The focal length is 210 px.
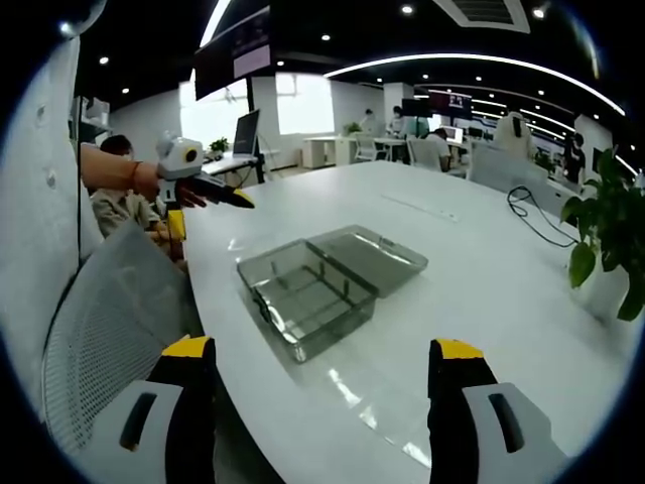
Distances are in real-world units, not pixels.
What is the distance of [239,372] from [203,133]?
199.66 inches

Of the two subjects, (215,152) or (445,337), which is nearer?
(445,337)

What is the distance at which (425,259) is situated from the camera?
0.292m

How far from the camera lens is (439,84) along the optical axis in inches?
156.00

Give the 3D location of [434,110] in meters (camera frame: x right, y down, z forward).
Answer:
(1.425, -1.734, 2.039)

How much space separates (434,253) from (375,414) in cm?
30.0

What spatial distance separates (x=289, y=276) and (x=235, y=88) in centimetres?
526.9

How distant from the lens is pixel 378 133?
4.072 m

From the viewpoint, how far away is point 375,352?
0.207 metres

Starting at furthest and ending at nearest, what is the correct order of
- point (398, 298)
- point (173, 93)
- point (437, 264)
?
point (173, 93)
point (437, 264)
point (398, 298)

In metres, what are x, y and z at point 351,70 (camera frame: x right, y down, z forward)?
(0.742, -4.670, 4.190)

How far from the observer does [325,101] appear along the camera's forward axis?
4831mm

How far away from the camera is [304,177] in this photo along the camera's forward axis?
3.013ft

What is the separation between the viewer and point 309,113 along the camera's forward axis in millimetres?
4779

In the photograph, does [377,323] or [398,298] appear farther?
[398,298]

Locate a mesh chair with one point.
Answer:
[112,323]

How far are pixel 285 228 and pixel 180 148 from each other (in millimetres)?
288

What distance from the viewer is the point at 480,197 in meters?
0.652

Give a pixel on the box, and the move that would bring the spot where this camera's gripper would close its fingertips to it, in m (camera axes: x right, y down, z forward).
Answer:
(320,281), offset (-0.007, -0.009, 0.189)
